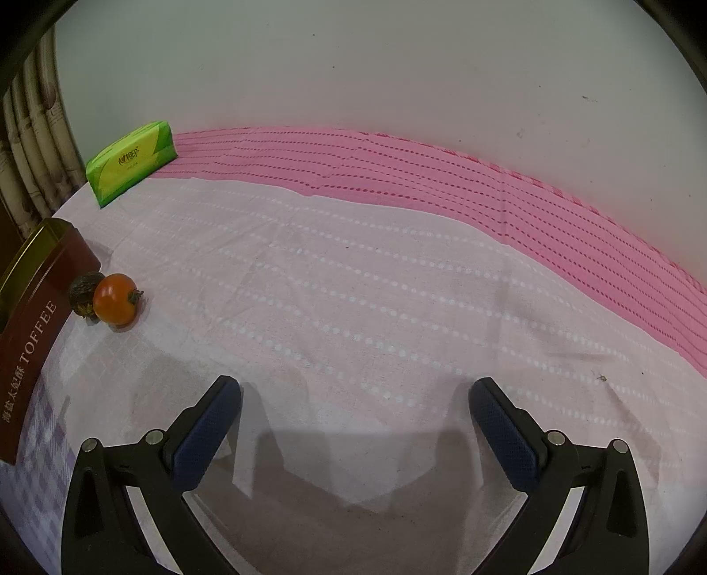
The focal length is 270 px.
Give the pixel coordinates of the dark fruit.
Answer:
[84, 290]

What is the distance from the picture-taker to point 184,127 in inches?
13.59

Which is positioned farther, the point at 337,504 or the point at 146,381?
the point at 146,381

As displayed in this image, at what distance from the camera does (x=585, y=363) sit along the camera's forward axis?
10.6 cm

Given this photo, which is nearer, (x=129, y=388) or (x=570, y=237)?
(x=129, y=388)

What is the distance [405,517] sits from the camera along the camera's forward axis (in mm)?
77

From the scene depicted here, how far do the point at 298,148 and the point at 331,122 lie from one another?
6.9 cm

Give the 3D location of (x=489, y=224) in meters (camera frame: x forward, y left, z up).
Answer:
(0.175, -0.097, 0.057)

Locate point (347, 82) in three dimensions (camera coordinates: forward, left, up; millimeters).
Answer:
(231, 9, 246)

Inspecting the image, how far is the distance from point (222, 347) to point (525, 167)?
31.5cm

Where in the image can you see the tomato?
[115,299]

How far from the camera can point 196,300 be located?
0.14m

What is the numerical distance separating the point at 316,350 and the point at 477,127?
267mm

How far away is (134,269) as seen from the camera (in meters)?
0.15

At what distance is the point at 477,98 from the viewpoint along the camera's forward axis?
0.20m

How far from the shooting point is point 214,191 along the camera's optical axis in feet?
0.68

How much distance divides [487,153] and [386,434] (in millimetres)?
282

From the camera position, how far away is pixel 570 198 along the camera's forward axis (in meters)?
0.21

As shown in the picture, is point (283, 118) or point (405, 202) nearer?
point (405, 202)
